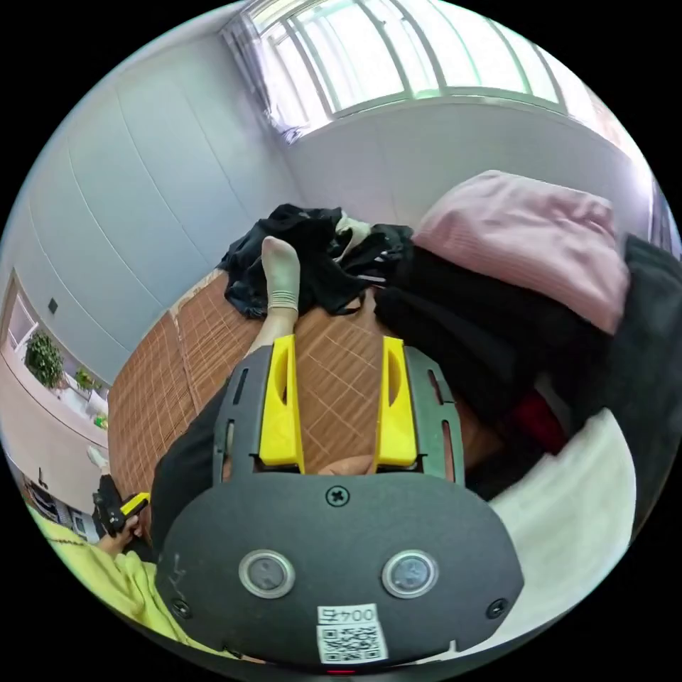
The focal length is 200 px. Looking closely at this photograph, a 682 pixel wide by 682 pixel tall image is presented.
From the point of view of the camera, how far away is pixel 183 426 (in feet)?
1.69
